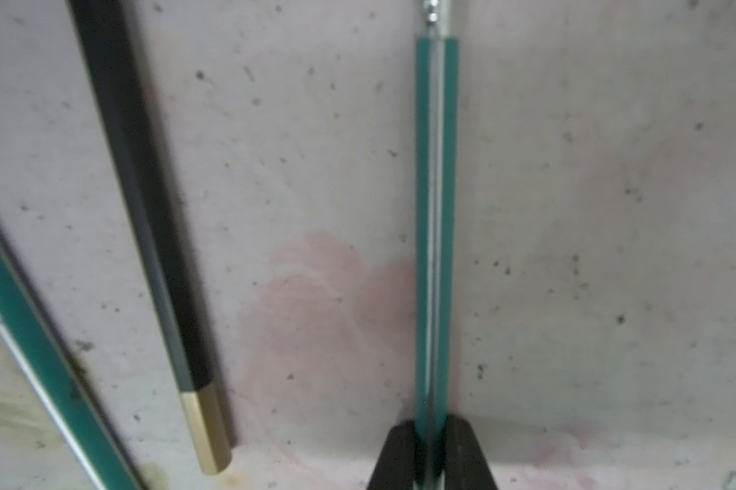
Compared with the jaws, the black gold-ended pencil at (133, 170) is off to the left.
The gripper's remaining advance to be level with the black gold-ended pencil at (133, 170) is 0.2 inches.
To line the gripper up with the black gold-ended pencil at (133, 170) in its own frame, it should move 2.2 inches to the left and 2.5 inches up.
